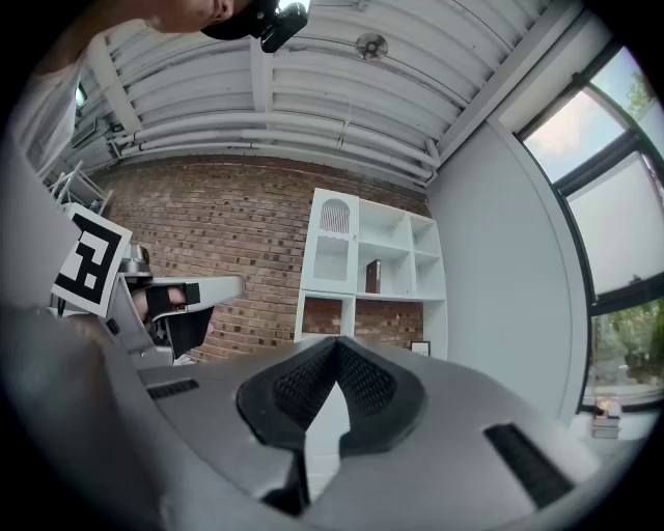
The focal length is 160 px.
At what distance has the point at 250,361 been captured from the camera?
6.6 cm

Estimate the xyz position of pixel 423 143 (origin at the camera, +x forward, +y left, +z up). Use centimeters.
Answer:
(132.2, -98.0, 130.7)

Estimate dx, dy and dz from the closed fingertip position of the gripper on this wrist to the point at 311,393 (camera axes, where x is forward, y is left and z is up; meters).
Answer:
(-0.031, 0.006, -0.023)

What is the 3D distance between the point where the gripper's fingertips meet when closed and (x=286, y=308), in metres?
1.00

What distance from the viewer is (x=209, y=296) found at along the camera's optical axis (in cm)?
12.7

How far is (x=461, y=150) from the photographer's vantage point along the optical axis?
1082mm

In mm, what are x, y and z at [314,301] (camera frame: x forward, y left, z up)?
(1067, 132, -264)

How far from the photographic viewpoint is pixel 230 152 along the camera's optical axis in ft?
4.21

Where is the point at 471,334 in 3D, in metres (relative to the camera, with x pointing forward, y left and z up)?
(0.905, -1.049, -0.542)

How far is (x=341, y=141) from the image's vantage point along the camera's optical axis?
3.815ft

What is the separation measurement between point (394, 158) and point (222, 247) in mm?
1654

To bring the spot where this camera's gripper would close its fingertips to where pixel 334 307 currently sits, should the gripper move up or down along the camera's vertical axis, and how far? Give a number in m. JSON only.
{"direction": "down", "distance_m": 0.259}

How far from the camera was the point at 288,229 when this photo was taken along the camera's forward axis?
1.18 metres

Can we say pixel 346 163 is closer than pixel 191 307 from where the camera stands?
No

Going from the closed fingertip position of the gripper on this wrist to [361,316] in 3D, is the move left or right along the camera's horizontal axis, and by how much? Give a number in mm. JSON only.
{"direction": "right", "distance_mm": 210}

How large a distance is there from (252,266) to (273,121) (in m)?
1.19

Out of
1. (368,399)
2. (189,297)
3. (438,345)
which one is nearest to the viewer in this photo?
(368,399)

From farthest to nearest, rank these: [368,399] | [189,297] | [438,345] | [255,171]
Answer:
[255,171] > [438,345] > [189,297] > [368,399]

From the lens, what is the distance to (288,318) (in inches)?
39.59

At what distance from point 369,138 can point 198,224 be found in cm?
158.3

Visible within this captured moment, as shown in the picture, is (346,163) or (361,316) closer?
(361,316)

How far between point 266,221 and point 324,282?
0.74m

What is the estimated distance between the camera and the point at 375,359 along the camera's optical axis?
72 millimetres

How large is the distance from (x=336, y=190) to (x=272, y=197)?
0.58 m

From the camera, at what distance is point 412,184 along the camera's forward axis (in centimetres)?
160.6

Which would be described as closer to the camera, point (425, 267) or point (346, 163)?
point (425, 267)

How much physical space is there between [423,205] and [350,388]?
195.8 cm
